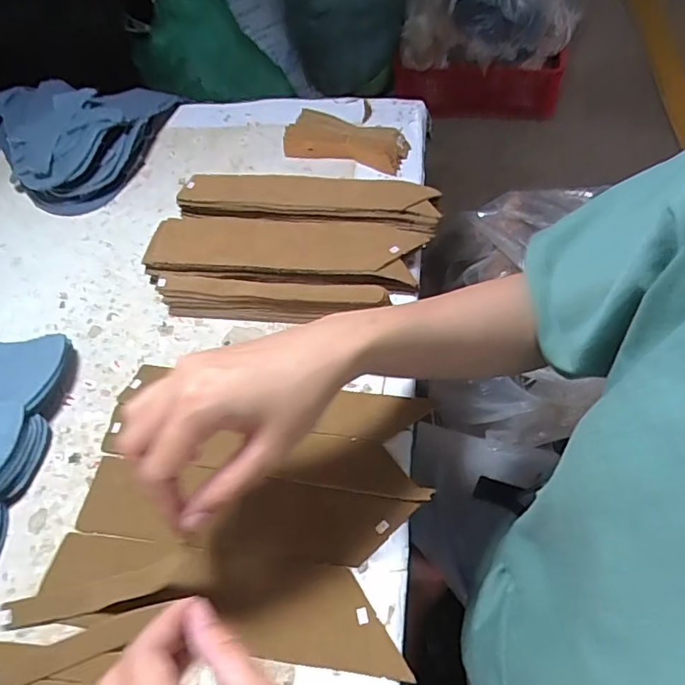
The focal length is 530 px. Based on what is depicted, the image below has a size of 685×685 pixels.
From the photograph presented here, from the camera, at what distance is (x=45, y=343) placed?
42.7 centimetres

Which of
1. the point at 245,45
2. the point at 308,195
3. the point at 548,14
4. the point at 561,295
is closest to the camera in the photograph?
the point at 561,295

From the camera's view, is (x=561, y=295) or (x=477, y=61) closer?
(x=561, y=295)

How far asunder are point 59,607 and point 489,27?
1.918 m

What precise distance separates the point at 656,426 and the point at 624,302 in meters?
0.093

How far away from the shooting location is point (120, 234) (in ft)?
1.737

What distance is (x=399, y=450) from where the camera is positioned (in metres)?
0.374

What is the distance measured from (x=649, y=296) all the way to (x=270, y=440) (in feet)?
0.642

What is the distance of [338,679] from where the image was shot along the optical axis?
0.974 ft

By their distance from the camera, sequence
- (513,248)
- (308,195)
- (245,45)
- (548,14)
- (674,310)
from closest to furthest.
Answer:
(674,310) < (308,195) < (513,248) < (548,14) < (245,45)

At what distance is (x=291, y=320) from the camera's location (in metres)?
0.443

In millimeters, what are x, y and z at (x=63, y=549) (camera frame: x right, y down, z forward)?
(-189, 140, 354)

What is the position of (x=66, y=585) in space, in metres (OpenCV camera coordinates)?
(-0.178, 0.157, 0.338)

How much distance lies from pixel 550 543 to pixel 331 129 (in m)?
0.464

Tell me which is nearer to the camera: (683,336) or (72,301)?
(683,336)

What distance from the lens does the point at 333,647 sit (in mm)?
304

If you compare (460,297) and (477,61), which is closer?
(460,297)

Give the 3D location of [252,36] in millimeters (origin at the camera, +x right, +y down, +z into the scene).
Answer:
(-321, -1091, 1892)

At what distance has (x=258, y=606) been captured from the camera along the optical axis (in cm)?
32.3

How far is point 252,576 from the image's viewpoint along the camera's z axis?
33.2 cm

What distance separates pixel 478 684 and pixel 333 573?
15.7 cm

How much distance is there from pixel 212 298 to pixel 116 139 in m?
0.240

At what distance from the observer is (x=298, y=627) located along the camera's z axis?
313 mm
